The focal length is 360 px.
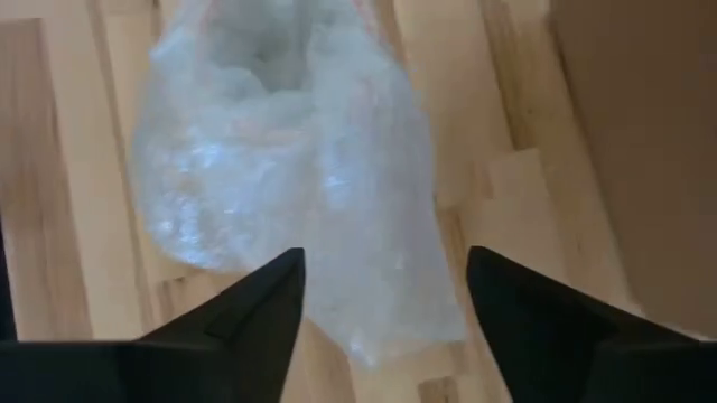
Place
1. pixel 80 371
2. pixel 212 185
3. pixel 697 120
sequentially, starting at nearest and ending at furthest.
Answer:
pixel 80 371, pixel 697 120, pixel 212 185

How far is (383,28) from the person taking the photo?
287 mm

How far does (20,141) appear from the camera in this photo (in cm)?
26.7

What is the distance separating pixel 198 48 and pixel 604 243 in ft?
1.14

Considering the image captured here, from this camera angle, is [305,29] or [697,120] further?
[305,29]

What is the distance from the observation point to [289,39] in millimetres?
278

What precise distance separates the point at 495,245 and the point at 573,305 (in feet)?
0.71

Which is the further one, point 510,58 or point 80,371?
point 510,58

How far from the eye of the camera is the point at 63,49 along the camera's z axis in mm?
274

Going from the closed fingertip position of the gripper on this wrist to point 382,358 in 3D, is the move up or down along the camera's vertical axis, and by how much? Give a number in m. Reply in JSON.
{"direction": "down", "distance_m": 0.096}

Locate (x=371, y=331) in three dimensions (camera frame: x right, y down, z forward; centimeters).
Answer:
(1.2, 9.5, 26.7)

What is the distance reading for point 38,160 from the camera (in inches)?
10.47

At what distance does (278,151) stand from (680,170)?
10.10 inches

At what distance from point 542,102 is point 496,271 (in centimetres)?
25.0

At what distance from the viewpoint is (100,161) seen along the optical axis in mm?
268

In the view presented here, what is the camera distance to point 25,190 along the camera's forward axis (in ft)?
0.86

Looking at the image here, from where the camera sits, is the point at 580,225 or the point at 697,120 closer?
the point at 697,120

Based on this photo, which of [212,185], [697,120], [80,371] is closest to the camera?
[80,371]

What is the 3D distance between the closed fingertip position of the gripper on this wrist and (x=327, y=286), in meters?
0.17

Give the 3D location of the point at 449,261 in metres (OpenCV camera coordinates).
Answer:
(0.072, 0.044, 0.273)

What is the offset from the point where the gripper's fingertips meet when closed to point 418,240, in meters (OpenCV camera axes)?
(0.037, 0.009, 0.165)

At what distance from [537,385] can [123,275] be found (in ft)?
0.92

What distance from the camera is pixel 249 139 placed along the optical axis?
26.8 centimetres

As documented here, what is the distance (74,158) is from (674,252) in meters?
0.42

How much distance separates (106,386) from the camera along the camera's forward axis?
0.04m

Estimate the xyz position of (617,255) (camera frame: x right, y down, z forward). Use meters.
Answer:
(0.204, 0.041, 0.279)

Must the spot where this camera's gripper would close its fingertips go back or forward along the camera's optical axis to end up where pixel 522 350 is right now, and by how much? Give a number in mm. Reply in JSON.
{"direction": "back", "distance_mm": 31}
